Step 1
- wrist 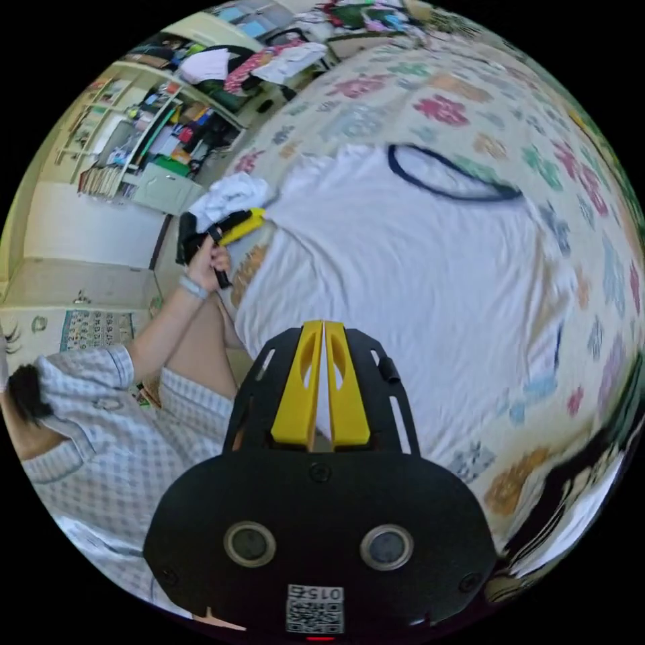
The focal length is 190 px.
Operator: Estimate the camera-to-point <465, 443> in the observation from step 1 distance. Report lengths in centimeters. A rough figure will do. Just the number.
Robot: 21
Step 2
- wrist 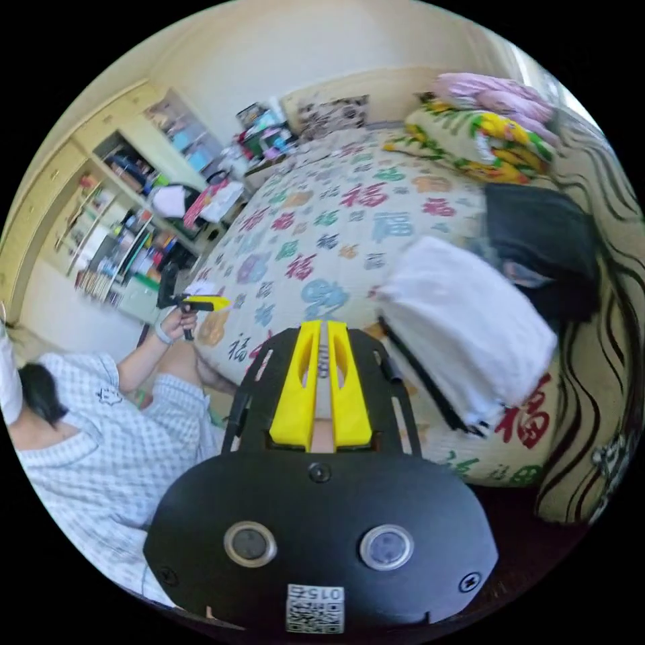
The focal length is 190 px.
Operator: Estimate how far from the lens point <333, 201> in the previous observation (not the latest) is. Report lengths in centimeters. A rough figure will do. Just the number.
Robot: 31
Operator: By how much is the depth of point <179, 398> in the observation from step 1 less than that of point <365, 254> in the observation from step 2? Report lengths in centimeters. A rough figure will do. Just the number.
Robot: 22
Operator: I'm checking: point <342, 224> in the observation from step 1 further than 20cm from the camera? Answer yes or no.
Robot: Yes.
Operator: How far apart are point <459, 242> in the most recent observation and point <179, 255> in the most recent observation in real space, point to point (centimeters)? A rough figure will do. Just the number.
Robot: 280
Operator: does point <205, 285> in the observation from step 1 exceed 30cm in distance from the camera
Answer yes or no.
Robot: Yes.
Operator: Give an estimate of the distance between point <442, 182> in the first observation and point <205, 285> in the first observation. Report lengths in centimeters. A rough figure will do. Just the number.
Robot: 50
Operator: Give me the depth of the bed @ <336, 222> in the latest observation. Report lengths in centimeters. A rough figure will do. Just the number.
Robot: 68
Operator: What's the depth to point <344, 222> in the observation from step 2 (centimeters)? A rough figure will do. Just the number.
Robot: 67
